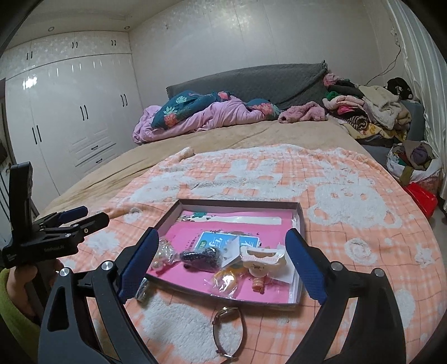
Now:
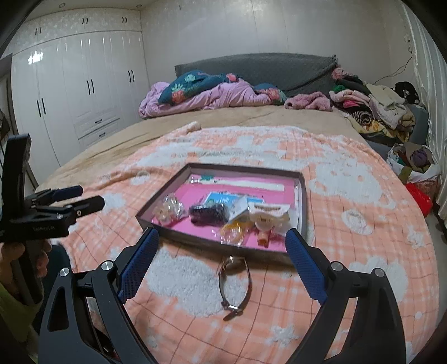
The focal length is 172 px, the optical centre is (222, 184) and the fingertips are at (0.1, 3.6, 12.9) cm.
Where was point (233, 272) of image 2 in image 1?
[228, 320]
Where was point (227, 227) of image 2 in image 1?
[219, 274]
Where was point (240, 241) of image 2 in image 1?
[234, 289]
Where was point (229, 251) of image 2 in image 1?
[222, 302]
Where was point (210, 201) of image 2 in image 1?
[202, 244]
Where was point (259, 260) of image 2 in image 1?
[254, 308]
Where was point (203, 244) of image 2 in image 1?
[195, 294]
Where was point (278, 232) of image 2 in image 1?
[274, 278]
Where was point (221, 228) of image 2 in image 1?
[214, 275]
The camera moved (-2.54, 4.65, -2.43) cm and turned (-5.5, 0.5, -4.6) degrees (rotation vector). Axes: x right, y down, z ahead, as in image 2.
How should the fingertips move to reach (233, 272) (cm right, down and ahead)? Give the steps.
Match in image 1: (228, 320)
Lens distortion: too large to triangulate
Depth by eye ≈ 23.6 cm
Right of the camera ≈ 1.8 cm
Down from the camera ≈ 13.4 cm
From the fingertips = (right, down, depth) - fingertips = (1.8, 13.4, 23.6) - (0.1, 3.6, 12.9) = (1.7, 9.8, 10.7) cm
Between the fingers? no
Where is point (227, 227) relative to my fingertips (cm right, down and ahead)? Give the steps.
Match in image 1: (219, 274)
Lens distortion: too large to triangulate
Depth by eye ≈ 28.7 cm
Right of the camera = (x - centre x) * depth / focal length = (227 - 222) * 28.7 / 172 = 0.8 cm
Down from the camera = (y - centre y) * depth / focal length = (227 - 184) * 28.7 / 172 = 7.2 cm
From the fingertips = (right, down, depth) - fingertips = (0.8, 7.2, 28.7) - (0.1, 3.6, 12.9) = (0.7, 3.6, 15.8) cm
Between the fingers? no
